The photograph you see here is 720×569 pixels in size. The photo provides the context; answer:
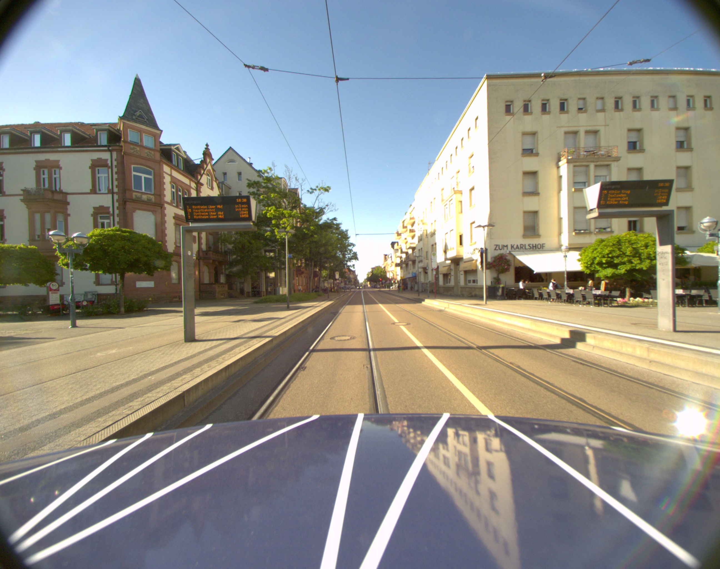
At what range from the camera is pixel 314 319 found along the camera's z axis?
1131cm

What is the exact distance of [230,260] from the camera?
3588 cm

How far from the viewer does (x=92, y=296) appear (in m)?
21.2

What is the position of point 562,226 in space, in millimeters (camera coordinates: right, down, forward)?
(16629, -5065, 20886)

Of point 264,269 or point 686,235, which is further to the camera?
point 264,269

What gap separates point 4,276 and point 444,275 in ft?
120

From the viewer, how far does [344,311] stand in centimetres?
1604

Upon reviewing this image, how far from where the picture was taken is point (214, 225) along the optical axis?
596 cm

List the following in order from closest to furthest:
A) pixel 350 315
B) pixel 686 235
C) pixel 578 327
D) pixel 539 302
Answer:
pixel 578 327
pixel 350 315
pixel 539 302
pixel 686 235

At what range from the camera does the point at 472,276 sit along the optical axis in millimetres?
25268

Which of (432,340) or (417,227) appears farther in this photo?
(417,227)

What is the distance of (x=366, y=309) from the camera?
17.2m

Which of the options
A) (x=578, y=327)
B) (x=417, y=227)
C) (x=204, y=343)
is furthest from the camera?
(x=417, y=227)

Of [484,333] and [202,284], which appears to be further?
[202,284]

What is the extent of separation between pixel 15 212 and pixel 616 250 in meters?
44.6

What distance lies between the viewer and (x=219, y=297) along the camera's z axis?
2900 centimetres

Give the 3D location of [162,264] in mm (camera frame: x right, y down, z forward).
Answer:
(-12391, -1421, 15762)

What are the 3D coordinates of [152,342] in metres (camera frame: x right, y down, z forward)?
(-6.01, 1.58, 7.29)

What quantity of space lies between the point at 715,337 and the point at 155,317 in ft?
71.8

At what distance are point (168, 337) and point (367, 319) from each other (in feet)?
25.2

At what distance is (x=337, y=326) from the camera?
10.4 metres

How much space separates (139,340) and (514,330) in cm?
1165

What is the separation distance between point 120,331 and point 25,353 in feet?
10.7
